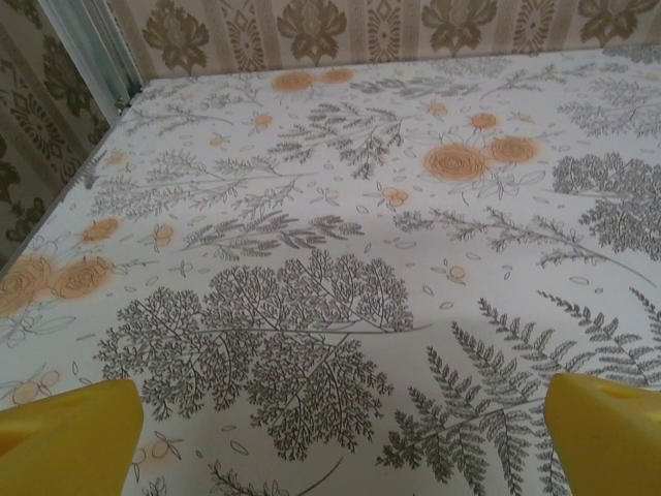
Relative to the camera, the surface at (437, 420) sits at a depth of sixteen centimetres.
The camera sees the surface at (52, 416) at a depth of seven centimetres.
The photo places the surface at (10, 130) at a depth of thirty-three centimetres.
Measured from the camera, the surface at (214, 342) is twenty centimetres away.
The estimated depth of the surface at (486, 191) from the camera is twenty-five centimetres.
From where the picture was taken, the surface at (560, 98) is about thirty-one centimetres away.
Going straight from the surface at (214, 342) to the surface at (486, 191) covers eighteen centimetres.
